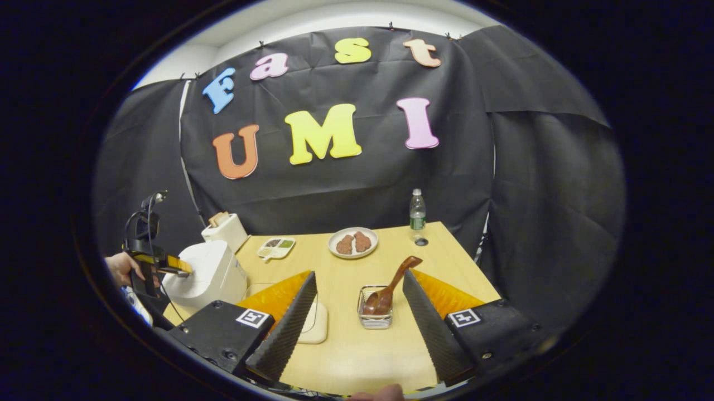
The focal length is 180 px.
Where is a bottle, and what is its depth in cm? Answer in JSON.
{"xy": [417, 206], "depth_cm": 63.3}
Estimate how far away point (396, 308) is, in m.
0.367
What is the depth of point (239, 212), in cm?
86.3
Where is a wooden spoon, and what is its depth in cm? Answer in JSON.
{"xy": [377, 304], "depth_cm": 32.0}
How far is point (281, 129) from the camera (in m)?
0.779
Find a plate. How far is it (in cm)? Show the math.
Location: (370, 234)
Edge pixels: (327, 243), (377, 243)
Size in pixels = 377 - 327 = 50 px
Physical size ≈ 20.1 cm
Distance from the camera = focal length · physical size / size in pixels = 180 · 20.1 / 50 = 72.4 cm
